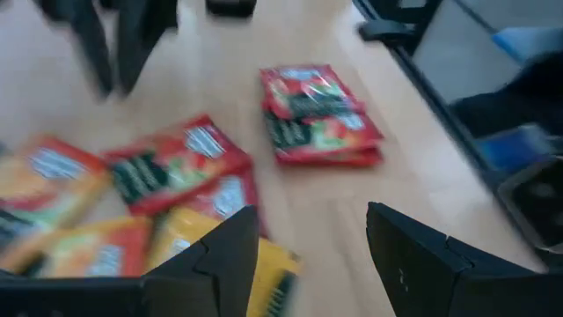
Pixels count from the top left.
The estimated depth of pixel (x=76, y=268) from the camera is 14.1 cm.
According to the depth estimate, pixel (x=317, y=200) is 18.2 cm from the camera.
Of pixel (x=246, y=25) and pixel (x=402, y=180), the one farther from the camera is pixel (x=246, y=25).
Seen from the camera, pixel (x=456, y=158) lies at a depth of 20.9 cm.
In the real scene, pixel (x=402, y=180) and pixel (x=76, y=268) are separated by 19.7 cm, point to point.
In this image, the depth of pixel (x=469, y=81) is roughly 153.6 cm.
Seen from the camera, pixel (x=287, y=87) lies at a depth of 22.7 cm.
